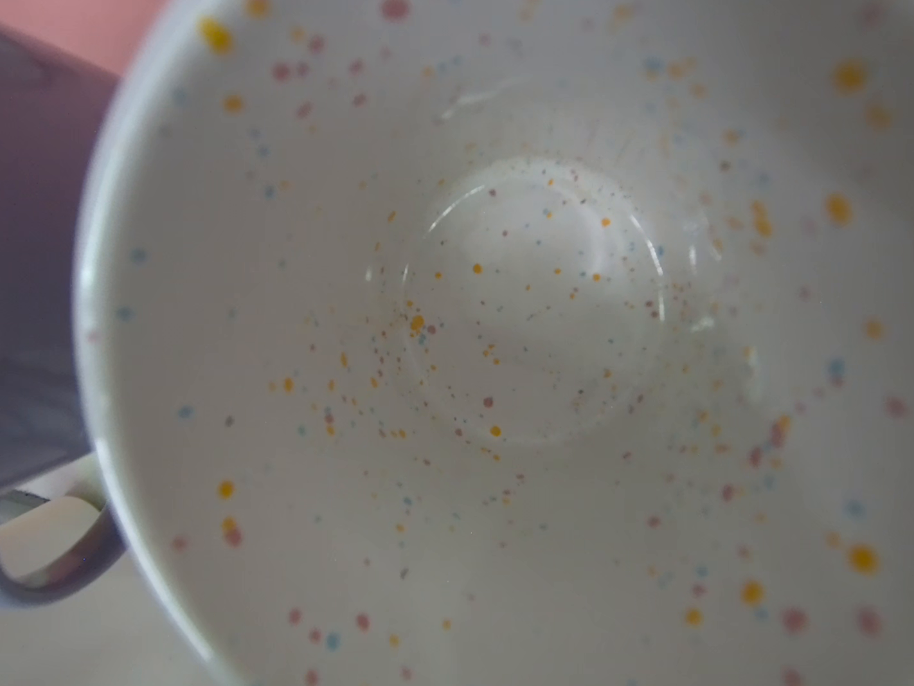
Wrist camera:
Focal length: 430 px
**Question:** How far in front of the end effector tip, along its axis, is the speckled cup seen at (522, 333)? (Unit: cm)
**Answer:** Roughly 4.6 centimetres.

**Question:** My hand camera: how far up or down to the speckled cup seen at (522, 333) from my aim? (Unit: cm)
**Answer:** 3.5 centimetres up.

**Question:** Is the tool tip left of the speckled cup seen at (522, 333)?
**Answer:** Yes.

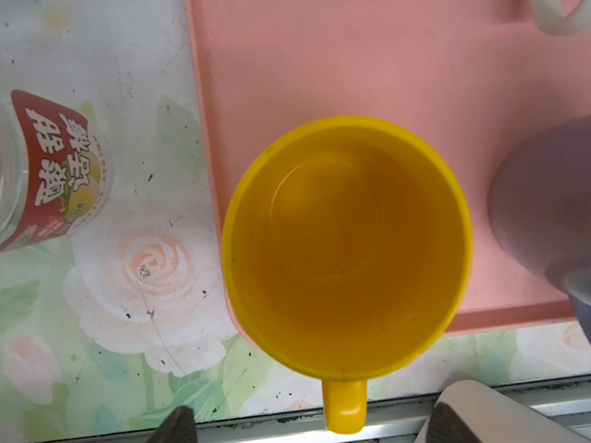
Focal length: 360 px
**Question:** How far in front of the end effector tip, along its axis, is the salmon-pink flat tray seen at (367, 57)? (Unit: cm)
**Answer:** Roughly 15.8 centimetres.

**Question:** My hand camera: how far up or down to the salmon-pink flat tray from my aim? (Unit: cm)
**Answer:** 7.7 centimetres up.

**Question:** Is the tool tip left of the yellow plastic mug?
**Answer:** Yes.

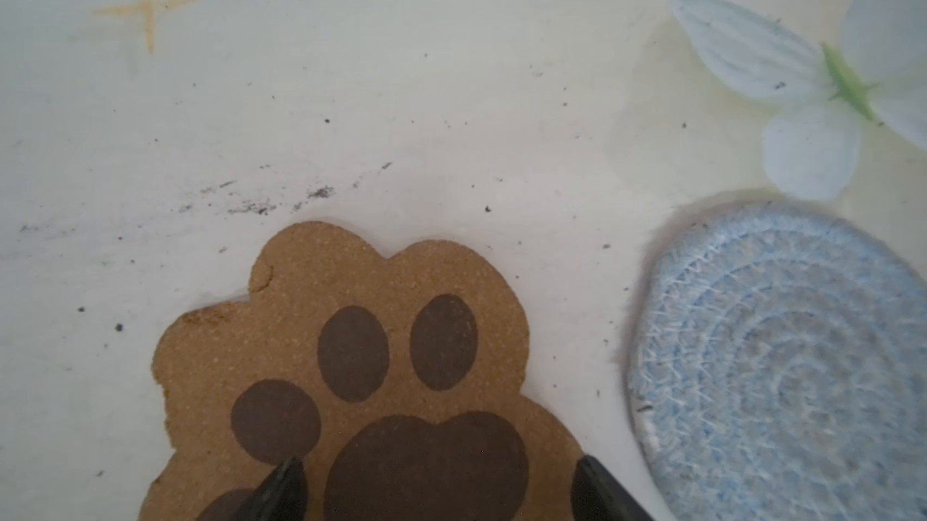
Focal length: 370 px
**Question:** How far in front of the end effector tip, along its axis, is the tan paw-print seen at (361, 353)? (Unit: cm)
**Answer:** Roughly 2.4 centimetres.

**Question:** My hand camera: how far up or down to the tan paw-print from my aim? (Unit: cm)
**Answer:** 2.0 centimetres up.

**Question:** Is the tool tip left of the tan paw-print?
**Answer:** No.

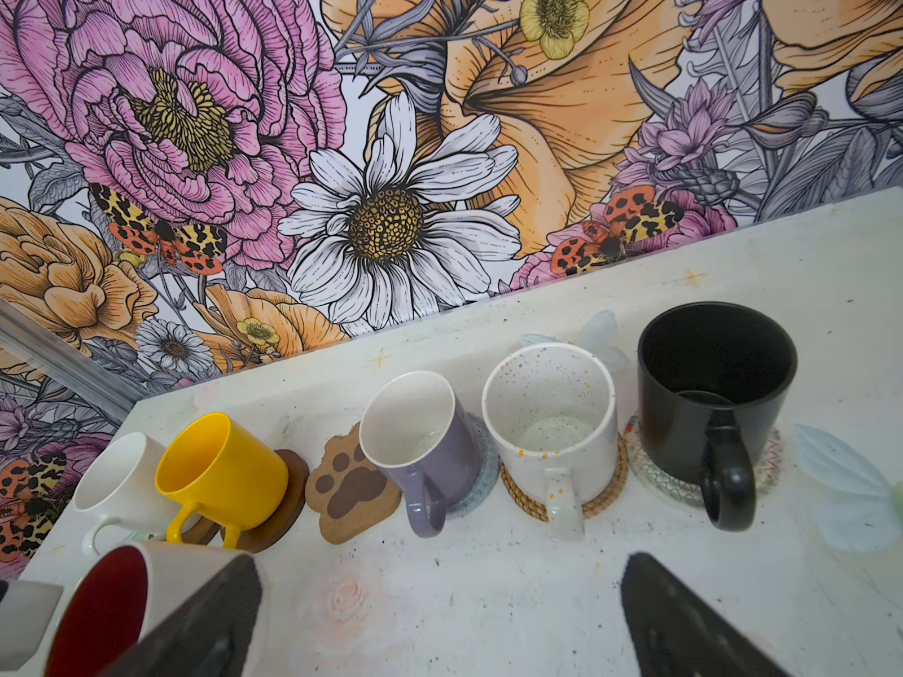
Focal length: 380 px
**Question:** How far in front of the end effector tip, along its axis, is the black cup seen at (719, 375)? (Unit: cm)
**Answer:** Roughly 17.8 centimetres.

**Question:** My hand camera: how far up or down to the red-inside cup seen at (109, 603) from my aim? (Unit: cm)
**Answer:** 13.4 centimetres down.

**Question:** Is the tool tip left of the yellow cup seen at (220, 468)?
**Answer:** No.

